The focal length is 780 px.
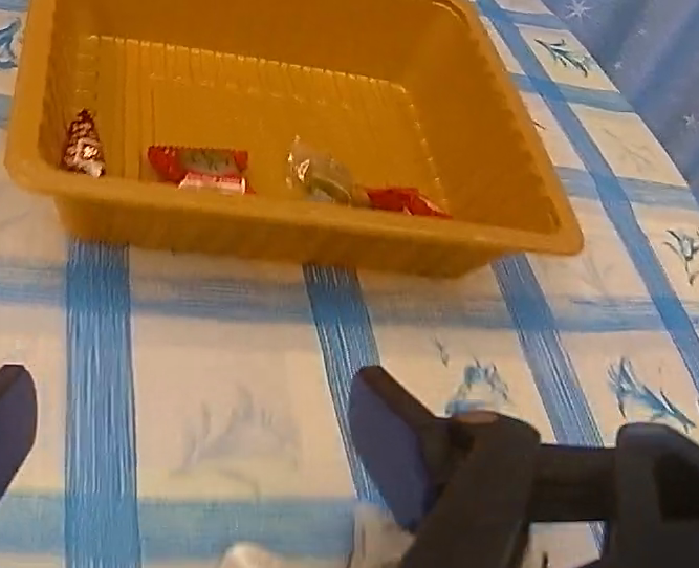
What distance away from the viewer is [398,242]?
36.8cm

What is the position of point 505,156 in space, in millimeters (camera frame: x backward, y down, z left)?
(-426, -69, -88)

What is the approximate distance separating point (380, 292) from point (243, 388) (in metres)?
0.099

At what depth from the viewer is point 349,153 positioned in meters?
0.452

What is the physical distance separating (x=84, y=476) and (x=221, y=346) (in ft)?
0.291

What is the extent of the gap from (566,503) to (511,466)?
0.010 metres

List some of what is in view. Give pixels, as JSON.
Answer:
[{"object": "wrapped candies", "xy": [199, 169]}, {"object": "tray", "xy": [270, 242]}]

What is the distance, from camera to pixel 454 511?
0.269ft

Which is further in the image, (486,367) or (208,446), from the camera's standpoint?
(486,367)

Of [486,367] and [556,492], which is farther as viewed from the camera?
[486,367]

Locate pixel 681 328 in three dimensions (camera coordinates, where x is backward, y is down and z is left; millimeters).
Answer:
(-473, 33, -215)

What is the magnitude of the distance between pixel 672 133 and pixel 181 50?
846 millimetres

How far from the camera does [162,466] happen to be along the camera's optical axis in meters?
0.292

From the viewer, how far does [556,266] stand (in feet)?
1.521

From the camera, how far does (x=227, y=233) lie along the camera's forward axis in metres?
0.344

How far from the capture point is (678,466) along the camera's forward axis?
91mm

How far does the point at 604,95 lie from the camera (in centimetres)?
64.0

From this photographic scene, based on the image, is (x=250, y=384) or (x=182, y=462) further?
(x=250, y=384)
